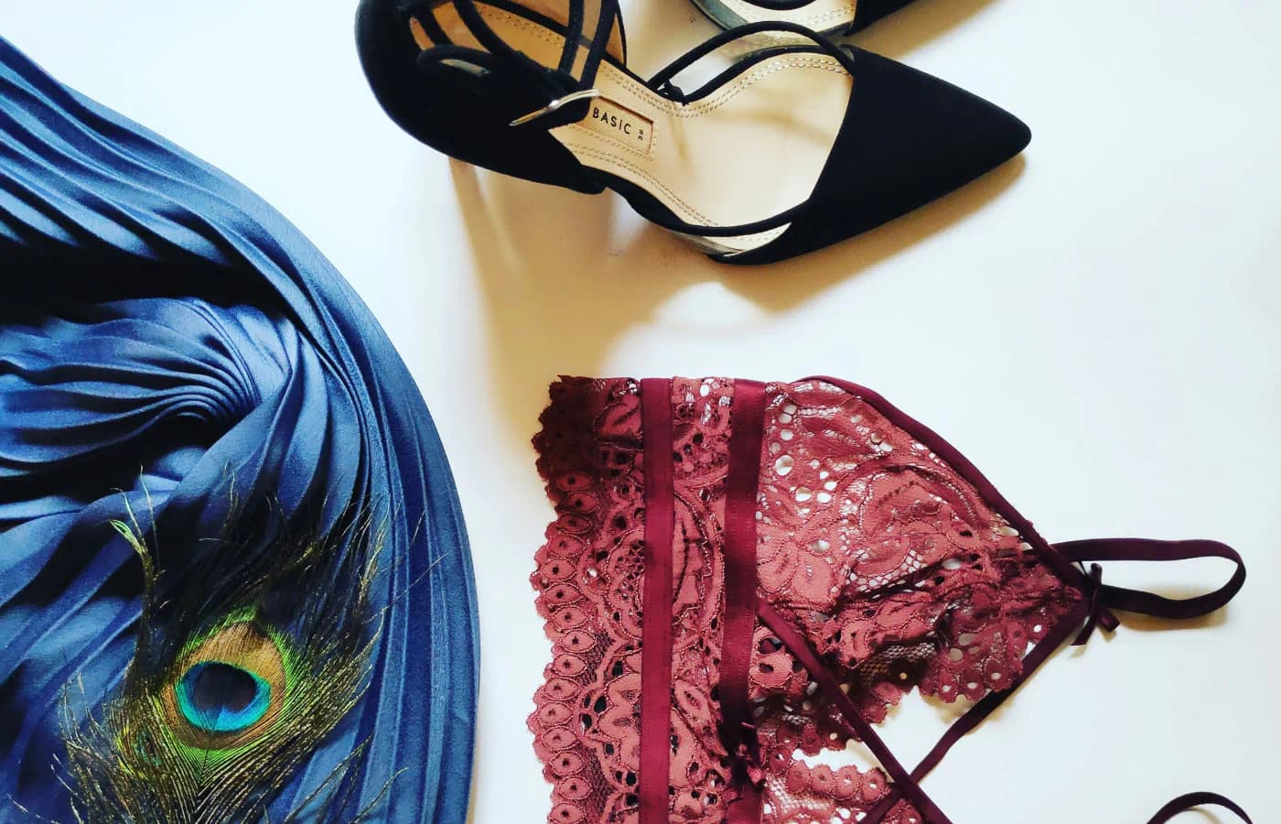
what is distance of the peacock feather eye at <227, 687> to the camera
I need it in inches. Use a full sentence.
From the lens, the peacock feather eye at <227, 687> is about 12.0 in away.
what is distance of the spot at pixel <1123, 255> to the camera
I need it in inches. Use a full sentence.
From the lens, the spot at pixel <1123, 255> is about 13.0 in away.
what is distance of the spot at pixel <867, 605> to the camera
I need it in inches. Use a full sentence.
From the lens, the spot at pixel <867, 605> is about 12.0 in away.
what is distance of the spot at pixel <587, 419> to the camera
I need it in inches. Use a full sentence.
From the lens, the spot at pixel <587, 419> is about 12.8 in away.
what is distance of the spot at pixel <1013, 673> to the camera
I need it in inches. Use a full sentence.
From the lens, the spot at pixel <1013, 673> is about 12.0 in away.
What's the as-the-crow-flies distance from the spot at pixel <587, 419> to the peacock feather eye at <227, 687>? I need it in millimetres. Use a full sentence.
The straight-line distance between the spot at pixel <587, 419> and the peacock feather eye at <227, 687> is 140 mm.
